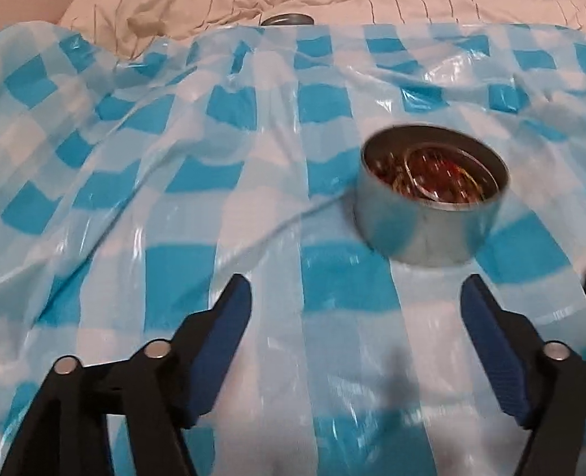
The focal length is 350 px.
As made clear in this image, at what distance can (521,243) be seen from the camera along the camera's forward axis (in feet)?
0.63

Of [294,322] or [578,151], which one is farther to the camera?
[578,151]

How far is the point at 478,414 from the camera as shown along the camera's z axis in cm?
14.2

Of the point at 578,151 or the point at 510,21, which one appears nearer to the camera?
the point at 578,151

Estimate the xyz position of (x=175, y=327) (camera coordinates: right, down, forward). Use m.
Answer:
(-0.071, 0.054, 0.195)

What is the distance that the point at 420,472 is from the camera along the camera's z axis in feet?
0.42

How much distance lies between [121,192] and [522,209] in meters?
0.30

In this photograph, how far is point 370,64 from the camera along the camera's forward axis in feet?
1.36

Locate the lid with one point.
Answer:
(287, 18)

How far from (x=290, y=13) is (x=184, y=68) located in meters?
0.29

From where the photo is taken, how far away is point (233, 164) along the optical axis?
11.32 inches

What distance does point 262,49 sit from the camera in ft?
1.21

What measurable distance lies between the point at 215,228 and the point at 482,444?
0.20 metres

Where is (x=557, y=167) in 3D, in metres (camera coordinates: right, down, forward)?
(0.201, -0.049, 0.207)

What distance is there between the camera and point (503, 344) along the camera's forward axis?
7.3 centimetres

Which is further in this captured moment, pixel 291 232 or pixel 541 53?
pixel 541 53

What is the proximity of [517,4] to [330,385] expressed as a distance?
806mm

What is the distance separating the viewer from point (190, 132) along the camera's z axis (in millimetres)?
287
